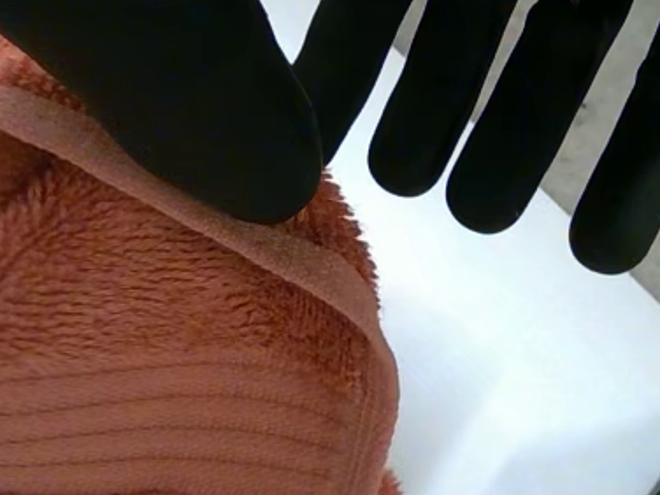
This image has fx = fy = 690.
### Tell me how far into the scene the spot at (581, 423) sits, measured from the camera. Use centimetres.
35.8

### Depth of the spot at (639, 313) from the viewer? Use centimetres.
52.5

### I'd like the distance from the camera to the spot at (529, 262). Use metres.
0.471

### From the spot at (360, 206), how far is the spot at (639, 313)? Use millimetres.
274

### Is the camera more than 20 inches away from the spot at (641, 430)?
no

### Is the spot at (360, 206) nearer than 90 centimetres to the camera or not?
yes

